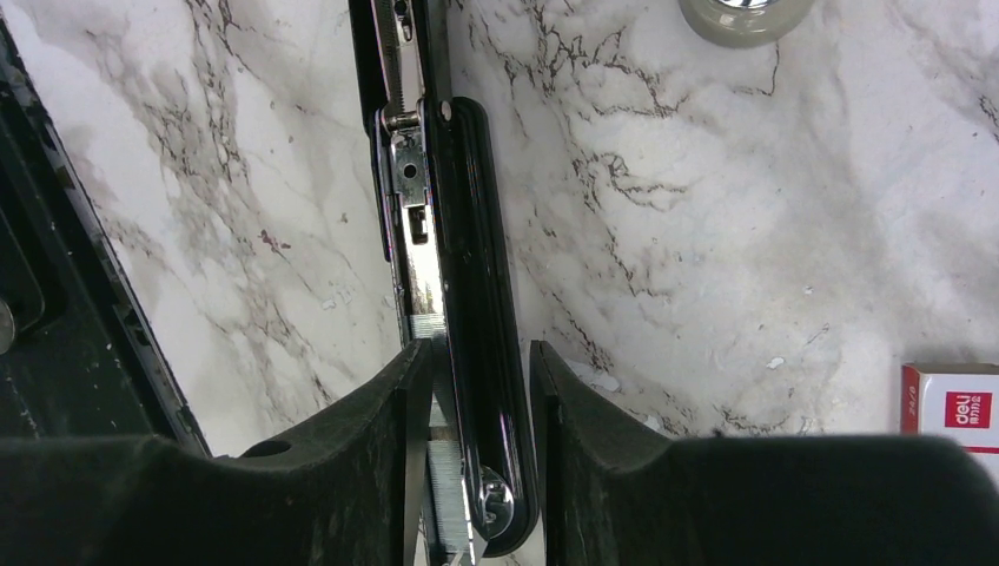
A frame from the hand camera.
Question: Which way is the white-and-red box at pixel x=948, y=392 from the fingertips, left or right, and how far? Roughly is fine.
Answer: Right: 12 cm.

